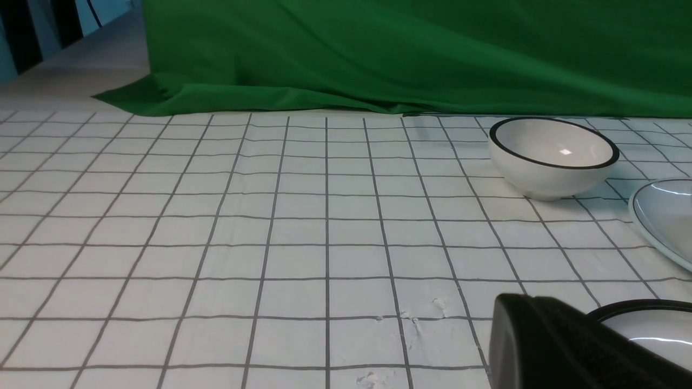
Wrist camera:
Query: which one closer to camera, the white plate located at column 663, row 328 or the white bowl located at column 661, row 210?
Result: the white plate
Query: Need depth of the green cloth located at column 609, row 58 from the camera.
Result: 62.2 centimeters
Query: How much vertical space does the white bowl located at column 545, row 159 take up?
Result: 5.2 centimeters
